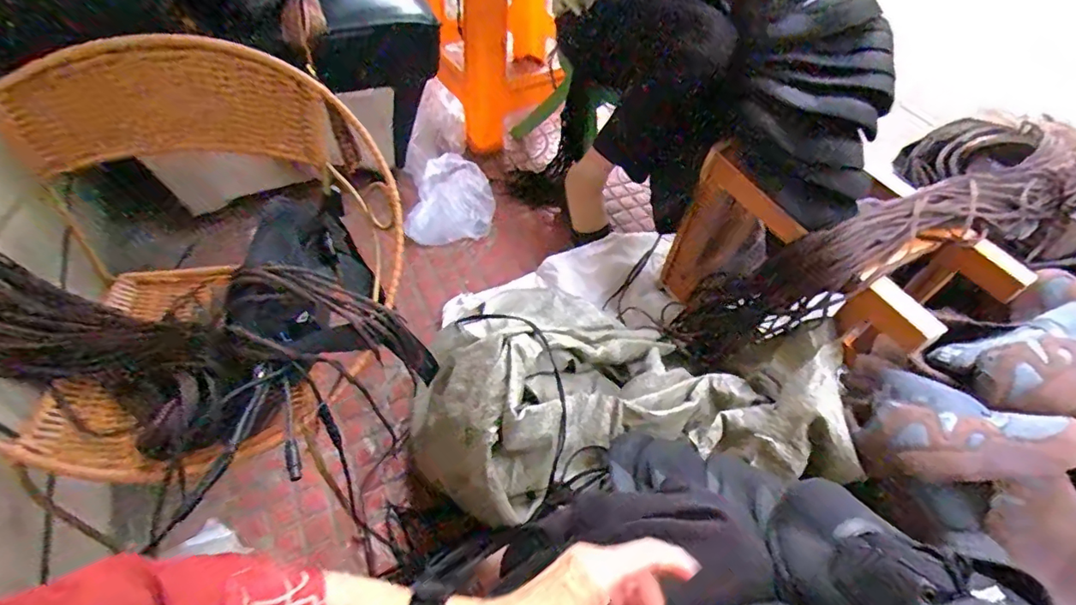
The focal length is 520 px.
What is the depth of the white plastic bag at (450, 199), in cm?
111.6
